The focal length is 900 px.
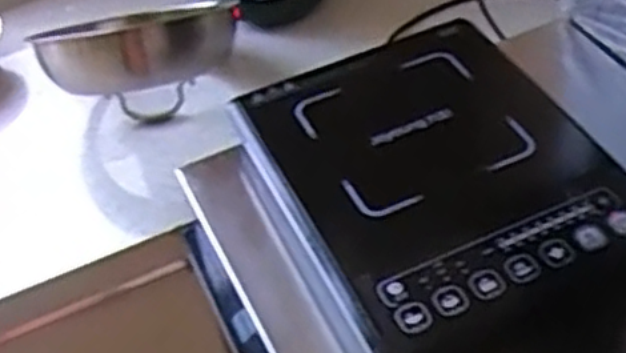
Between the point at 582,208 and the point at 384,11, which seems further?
the point at 384,11

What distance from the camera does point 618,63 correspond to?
0.95 meters

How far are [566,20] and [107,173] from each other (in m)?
0.56

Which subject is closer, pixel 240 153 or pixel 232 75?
pixel 240 153

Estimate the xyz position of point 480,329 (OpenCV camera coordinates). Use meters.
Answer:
(0.128, 0.117, 0.680)

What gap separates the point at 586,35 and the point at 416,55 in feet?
0.76

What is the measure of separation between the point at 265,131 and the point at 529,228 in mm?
287

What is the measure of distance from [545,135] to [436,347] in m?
0.33

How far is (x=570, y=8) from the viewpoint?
3.251 feet

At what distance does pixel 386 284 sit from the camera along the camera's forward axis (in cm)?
70.0

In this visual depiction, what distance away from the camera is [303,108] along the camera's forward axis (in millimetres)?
860

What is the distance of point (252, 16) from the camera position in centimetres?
116.0

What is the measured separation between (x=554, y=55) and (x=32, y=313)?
0.64 meters

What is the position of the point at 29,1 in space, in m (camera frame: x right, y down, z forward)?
(-0.427, -0.264, 1.372)

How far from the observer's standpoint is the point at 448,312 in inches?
26.77

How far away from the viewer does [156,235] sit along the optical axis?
3.109ft

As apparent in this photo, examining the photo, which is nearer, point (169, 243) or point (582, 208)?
point (582, 208)

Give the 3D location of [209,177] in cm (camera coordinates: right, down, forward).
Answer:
(-10.2, 0.1, 89.1)

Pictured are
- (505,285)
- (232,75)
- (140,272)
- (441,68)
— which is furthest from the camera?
(232,75)

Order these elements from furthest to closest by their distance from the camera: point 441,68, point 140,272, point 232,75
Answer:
point 232,75 → point 140,272 → point 441,68

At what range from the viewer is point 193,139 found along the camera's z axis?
1.05 metres

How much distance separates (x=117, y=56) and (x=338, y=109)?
0.901 ft

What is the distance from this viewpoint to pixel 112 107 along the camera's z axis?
1086mm
